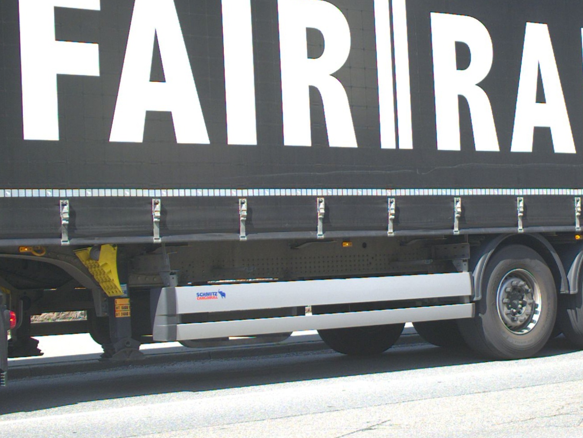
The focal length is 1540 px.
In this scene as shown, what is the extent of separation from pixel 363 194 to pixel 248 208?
124 centimetres

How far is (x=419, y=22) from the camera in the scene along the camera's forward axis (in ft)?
43.5

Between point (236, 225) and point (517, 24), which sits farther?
point (517, 24)

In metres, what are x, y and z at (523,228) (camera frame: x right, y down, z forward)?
(2.05, 0.08, 13.54)

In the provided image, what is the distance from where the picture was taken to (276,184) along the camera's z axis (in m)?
12.0

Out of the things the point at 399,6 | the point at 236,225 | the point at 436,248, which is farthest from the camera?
the point at 436,248

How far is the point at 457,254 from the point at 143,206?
11.3 feet

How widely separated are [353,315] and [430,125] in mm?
2700

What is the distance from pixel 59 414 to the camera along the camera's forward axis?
1082 cm

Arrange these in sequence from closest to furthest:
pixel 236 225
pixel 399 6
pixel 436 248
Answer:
1. pixel 236 225
2. pixel 399 6
3. pixel 436 248

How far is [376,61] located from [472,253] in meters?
1.97

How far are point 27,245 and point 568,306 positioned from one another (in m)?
5.85

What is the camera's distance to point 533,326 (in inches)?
555

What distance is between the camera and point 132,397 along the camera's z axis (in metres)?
11.8

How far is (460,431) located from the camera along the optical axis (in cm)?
972

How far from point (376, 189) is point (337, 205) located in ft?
1.96

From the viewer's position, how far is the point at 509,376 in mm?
12533

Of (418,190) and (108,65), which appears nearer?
(108,65)

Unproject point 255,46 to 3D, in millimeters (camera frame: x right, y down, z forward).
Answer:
(-279, -1346, 12061)

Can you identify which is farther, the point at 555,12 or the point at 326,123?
the point at 555,12

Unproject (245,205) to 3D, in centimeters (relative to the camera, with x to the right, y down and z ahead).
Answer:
(-35, -10, 1175)

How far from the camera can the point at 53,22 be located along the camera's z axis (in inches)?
430

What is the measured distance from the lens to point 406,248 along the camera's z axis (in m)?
13.7
